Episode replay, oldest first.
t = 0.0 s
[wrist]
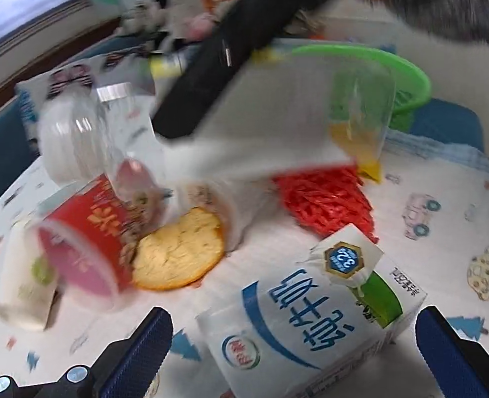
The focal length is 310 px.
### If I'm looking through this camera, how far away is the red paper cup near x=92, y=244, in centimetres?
19.3

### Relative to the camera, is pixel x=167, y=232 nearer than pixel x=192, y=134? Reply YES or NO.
NO.

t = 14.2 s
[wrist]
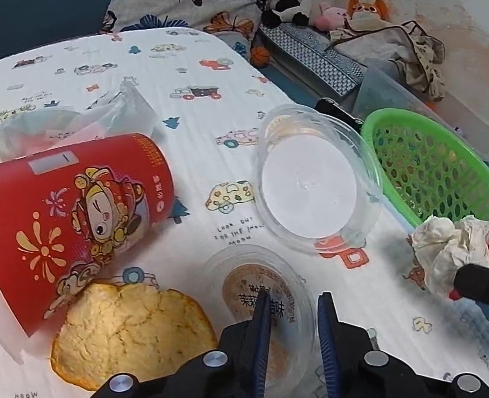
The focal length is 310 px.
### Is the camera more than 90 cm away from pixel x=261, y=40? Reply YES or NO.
YES.

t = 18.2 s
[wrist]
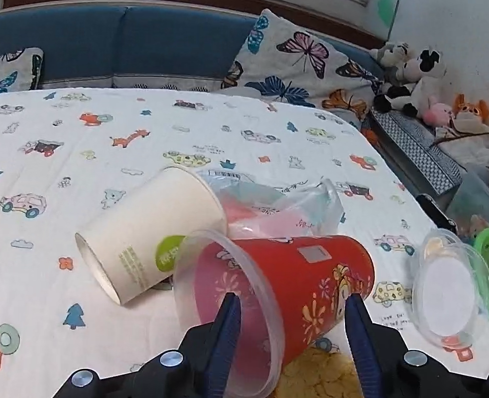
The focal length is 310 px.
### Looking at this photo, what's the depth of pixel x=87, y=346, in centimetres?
15.7

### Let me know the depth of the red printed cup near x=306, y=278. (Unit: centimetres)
14.3

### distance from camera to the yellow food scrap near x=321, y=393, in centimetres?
15.7

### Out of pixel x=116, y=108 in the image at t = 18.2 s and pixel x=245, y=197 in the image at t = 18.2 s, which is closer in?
pixel x=245, y=197 in the image at t = 18.2 s

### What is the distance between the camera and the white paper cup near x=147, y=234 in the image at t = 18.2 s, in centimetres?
17.0

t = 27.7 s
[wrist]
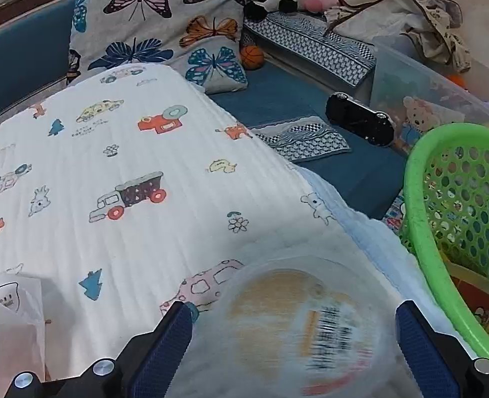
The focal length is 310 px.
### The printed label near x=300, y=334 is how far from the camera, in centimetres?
11.1

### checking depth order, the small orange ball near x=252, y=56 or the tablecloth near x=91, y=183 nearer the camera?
tablecloth

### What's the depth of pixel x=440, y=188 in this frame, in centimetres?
28.6

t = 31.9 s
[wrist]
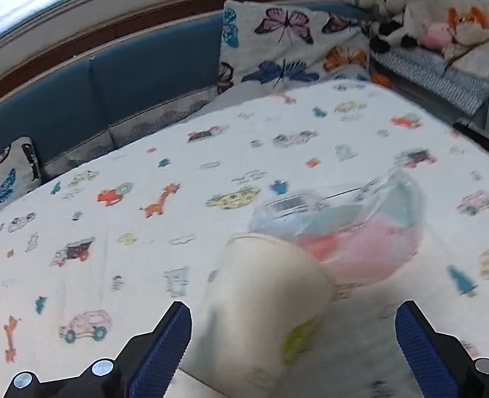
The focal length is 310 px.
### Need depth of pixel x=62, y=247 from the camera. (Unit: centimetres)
28.3

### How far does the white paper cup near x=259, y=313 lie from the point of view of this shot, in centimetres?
14.2

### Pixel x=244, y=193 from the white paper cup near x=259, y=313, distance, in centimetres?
16.4

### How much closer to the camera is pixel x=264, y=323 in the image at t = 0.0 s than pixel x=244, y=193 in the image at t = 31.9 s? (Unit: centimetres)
14.5

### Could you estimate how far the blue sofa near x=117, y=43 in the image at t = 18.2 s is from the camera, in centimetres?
98.4

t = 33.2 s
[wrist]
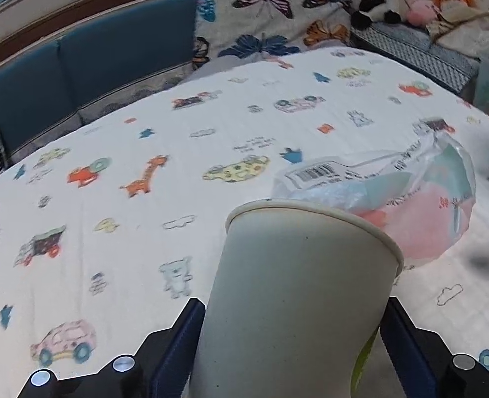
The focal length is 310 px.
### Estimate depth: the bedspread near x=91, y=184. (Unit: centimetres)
24.9

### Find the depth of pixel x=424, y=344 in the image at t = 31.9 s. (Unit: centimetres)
7.5

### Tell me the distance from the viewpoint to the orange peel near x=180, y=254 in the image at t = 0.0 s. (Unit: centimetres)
24.6

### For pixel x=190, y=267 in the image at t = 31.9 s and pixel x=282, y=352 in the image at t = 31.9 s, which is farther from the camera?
pixel x=190, y=267 in the image at t = 31.9 s

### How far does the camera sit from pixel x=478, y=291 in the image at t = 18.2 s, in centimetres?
26.2

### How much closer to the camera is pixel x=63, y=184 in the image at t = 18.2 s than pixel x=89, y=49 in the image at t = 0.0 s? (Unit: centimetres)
96.6

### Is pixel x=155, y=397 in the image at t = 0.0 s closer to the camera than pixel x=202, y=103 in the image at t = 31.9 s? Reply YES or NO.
YES.

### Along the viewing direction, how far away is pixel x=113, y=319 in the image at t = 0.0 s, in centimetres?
21.9

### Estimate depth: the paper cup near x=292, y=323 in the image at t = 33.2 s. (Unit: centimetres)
7.9

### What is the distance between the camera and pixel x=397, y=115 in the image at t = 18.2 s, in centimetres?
115.1

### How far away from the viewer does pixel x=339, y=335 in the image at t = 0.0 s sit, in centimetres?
13.4

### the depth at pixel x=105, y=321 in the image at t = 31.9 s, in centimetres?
21.2

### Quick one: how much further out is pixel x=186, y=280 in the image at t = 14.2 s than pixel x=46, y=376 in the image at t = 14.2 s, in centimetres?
5.5

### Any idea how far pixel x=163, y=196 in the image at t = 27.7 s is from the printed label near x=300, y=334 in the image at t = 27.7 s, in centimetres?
12.3

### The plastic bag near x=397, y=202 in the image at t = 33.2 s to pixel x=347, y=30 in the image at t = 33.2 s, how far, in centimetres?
113.4

